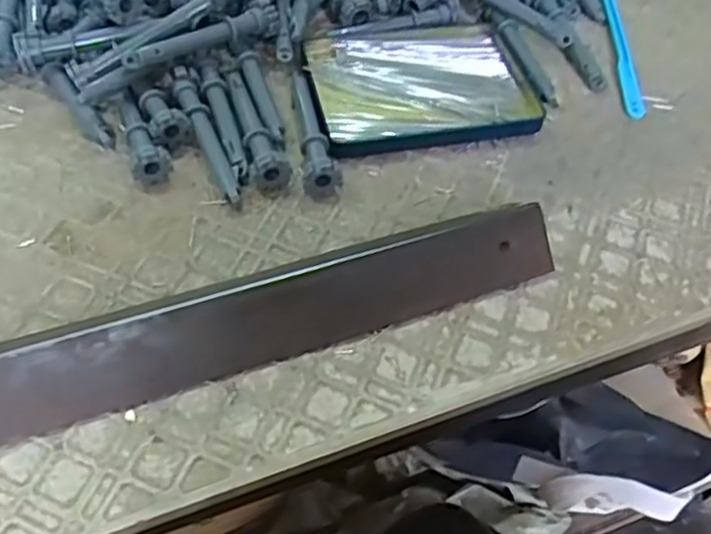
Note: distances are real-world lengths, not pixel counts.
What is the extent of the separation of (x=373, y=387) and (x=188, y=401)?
7.9 cm

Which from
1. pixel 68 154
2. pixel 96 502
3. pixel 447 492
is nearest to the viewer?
pixel 96 502

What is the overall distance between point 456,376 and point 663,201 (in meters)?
0.166

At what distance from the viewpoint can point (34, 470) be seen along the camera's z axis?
0.889ft

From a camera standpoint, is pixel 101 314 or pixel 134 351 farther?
pixel 101 314

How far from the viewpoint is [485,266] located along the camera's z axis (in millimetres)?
335

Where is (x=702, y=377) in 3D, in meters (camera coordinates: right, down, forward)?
(0.431, 0.138, 0.872)

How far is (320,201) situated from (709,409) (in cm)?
70.8

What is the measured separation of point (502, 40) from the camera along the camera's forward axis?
446 mm

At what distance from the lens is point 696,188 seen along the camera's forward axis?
390 millimetres

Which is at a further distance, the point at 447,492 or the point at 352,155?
the point at 447,492

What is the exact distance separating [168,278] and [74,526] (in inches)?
4.59

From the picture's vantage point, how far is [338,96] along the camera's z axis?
1.356 ft

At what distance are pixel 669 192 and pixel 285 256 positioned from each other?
0.706ft

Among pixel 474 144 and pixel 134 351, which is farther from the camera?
pixel 474 144

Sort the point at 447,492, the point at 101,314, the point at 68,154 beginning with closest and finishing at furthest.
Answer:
the point at 101,314, the point at 68,154, the point at 447,492

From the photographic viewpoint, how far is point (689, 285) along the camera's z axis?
0.347 m

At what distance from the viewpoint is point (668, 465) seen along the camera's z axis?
3.016 feet

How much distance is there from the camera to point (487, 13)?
0.460m

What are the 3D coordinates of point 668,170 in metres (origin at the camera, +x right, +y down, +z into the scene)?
(0.177, -0.055, 0.398)

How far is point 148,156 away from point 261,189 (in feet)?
0.193

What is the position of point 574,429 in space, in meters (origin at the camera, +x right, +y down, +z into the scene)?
(0.313, 0.233, 1.001)

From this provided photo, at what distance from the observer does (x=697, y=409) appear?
88.0 centimetres
